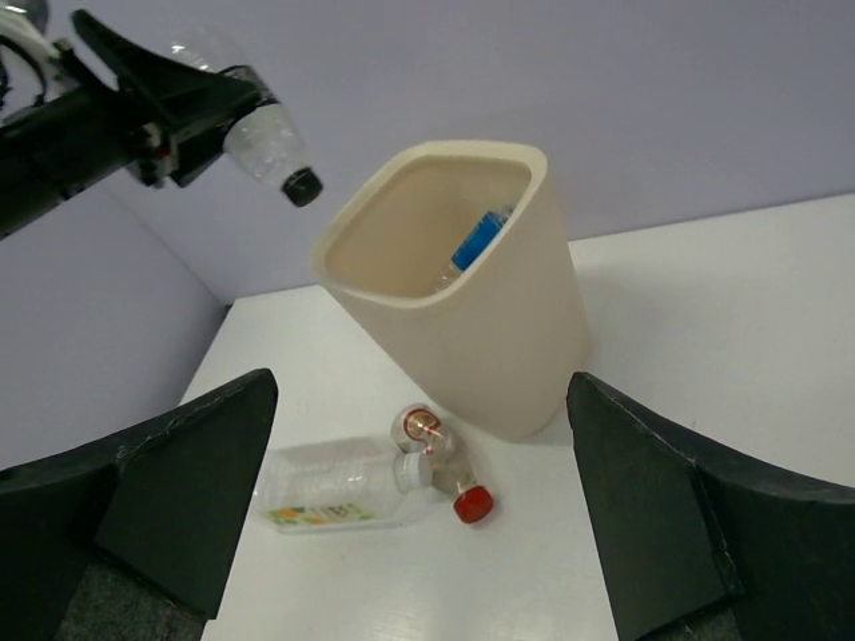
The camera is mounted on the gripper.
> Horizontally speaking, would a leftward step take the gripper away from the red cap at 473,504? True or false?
true
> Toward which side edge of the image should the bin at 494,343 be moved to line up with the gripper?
left
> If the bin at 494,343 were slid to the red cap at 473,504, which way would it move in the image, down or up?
down
